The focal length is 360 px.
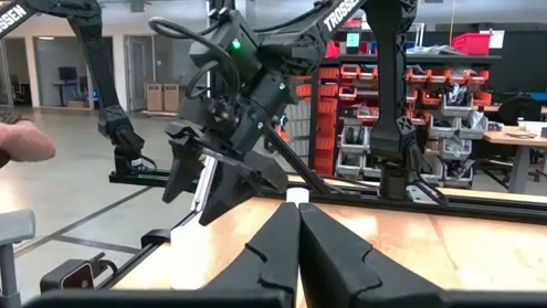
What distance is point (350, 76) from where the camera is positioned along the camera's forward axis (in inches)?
85.20

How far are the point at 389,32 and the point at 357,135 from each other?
5.205 feet

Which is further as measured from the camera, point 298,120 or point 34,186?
point 34,186

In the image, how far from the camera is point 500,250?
1.807 ft

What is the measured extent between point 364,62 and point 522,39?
2470 millimetres

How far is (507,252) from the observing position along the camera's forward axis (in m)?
0.544

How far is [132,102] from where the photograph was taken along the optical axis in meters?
4.843

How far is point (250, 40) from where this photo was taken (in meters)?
0.434

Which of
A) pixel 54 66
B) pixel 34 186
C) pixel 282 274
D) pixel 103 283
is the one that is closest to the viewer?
pixel 282 274

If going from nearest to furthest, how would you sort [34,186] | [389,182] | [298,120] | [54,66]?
1. [389,182]
2. [298,120]
3. [34,186]
4. [54,66]

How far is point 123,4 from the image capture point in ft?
15.385

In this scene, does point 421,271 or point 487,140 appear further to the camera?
point 487,140

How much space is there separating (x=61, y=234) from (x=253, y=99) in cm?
253.5

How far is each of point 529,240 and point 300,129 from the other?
2.010 meters

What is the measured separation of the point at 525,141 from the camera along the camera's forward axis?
76.29 inches

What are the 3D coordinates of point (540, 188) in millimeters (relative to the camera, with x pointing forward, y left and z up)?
(3120, -2288, -293)

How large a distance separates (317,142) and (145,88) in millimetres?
3271

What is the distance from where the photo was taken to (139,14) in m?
4.724

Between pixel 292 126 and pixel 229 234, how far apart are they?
6.766 ft

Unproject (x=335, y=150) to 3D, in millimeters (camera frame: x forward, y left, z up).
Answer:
(2394, -407, 22)

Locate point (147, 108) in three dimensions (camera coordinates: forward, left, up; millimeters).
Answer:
(4910, 1763, 633)

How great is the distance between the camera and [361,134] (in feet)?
7.045
